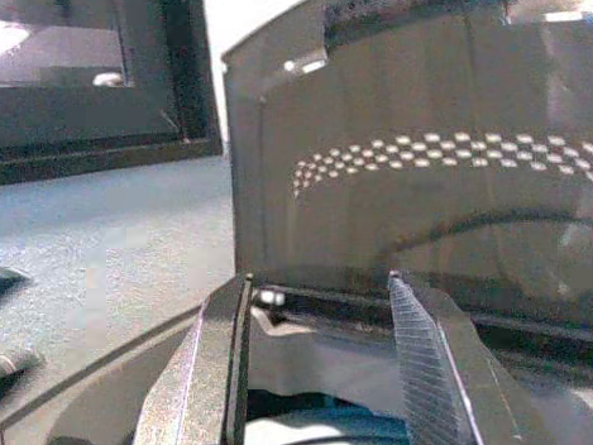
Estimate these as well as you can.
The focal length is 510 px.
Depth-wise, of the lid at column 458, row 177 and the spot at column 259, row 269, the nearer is the lid at column 458, row 177.
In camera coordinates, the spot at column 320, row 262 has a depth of 50 centimetres.
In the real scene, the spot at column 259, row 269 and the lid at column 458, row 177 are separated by 24 centimetres, point to point.
